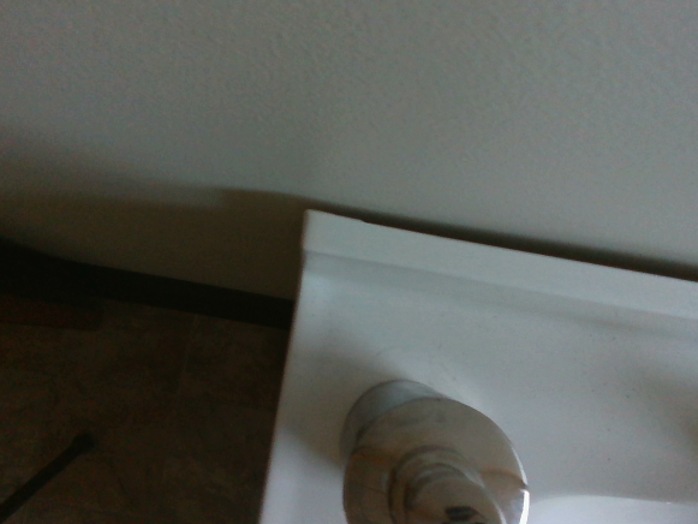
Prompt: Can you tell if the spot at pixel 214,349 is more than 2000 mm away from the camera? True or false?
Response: false

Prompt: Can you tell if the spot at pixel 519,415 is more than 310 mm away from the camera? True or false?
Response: true

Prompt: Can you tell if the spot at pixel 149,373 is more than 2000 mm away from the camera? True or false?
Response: false

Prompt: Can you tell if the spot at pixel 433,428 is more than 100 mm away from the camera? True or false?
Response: true

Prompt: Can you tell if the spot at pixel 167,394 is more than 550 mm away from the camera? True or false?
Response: true

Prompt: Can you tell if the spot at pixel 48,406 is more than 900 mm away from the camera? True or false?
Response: true

